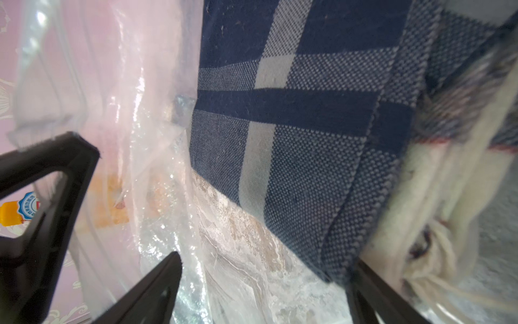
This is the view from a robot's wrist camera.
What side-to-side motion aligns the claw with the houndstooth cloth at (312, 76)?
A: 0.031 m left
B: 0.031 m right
B
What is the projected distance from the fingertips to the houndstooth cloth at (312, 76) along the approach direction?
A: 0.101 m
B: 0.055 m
B
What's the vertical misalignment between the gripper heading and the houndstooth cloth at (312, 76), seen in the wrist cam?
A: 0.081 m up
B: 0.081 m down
A
